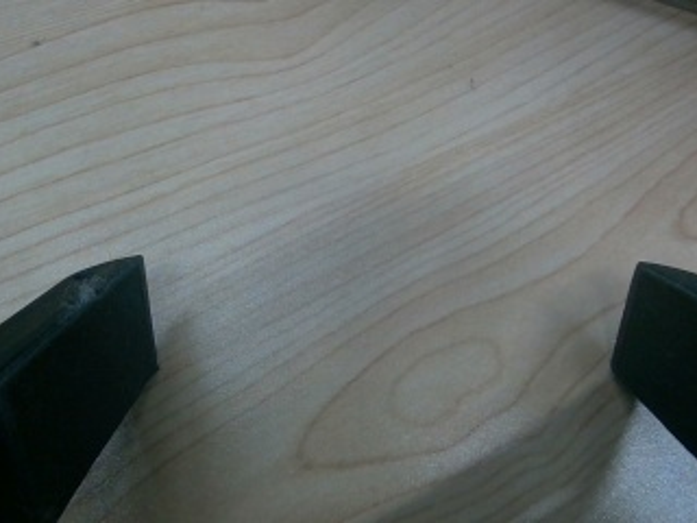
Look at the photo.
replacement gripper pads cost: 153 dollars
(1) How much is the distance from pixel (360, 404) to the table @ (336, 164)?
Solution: 57 millimetres
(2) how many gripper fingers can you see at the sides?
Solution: there are two gripper fingers.
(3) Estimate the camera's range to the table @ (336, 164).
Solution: 117 millimetres
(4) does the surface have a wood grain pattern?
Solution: yes, it does.
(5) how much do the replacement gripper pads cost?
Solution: they cost 153 dollars.
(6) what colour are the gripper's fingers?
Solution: they're black.
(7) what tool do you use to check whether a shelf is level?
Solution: a spirit level
